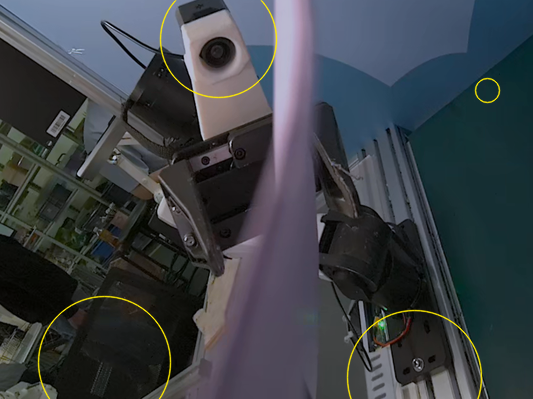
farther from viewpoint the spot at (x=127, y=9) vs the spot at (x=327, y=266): spot at (x=127, y=9)
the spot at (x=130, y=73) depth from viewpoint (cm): 73.2
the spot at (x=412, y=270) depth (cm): 53.6
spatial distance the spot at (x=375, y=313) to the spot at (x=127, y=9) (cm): 56.6
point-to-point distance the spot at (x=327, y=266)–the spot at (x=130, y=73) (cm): 47.9
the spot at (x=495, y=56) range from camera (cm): 65.7
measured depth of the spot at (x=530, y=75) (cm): 57.6
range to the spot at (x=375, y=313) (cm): 58.4
